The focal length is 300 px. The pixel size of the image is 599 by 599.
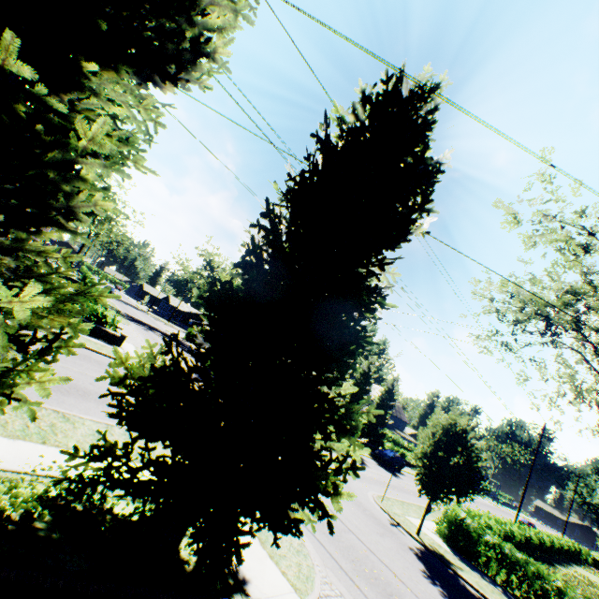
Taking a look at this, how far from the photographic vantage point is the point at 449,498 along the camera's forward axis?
14508 millimetres

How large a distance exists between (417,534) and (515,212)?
771 inches

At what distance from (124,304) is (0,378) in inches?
2492

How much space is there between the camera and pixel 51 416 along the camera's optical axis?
7906 mm

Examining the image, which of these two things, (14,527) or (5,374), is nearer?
(5,374)

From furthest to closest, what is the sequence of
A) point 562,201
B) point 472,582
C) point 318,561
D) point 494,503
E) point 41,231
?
point 494,503 > point 562,201 > point 472,582 > point 318,561 > point 41,231

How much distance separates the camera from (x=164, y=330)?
161ft

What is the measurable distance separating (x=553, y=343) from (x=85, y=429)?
26230mm

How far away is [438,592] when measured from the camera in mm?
10133

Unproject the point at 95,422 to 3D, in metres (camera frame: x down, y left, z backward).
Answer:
(3.63, 6.00, -8.83)

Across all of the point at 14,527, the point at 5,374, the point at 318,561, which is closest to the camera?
the point at 5,374

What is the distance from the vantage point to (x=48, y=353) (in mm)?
4484

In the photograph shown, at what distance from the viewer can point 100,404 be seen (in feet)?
34.1

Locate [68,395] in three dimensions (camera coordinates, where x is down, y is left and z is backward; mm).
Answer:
(3151, 7577, -9836)

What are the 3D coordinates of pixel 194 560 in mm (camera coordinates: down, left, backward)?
(5014, 2026, -5762)

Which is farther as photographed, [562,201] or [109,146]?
[562,201]

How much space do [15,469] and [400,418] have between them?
3302 inches

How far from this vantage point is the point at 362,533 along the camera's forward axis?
1166 cm

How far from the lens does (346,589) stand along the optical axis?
760 cm

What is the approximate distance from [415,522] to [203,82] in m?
21.4

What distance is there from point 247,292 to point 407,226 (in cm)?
367

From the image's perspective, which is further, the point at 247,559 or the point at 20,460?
the point at 247,559

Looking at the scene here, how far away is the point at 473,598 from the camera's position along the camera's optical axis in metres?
11.2
